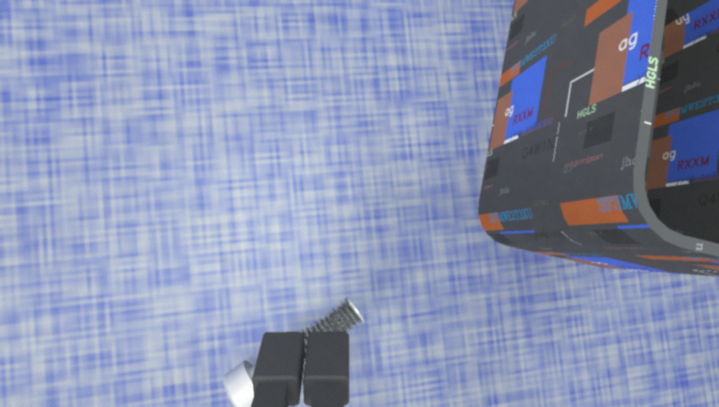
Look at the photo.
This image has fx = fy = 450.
Q: where's the surface at (448, 194) from the tool tip, lateral vertical and depth
(Unit: m) Tell me briefly.
A: Approximately 0.046 meters right, 0.019 meters up and 0.052 meters forward.
Q: From the hand camera, give the bin at pixel (600, 132)'s vertical offset from the gripper centerline. (Unit: m) Answer in a sentence.
A: It's 0.053 meters up.
Q: Along the gripper's axis, how far is the bin at pixel (600, 132) ahead of the jaws in m? Tell me briefly.
A: Around 0.007 meters forward.
Q: The bin at pixel (600, 132) on the left side of the tool? Answer yes or no.
A: no
Q: gripper pushed 0.028 meters where it points... still short of the surface at (696, 287)? Answer yes or no.
A: yes
Q: Find: distance between gripper tips and the surface at (363, 86). (Unit: m) Tell me briefly.
A: Looks like 0.087 meters.
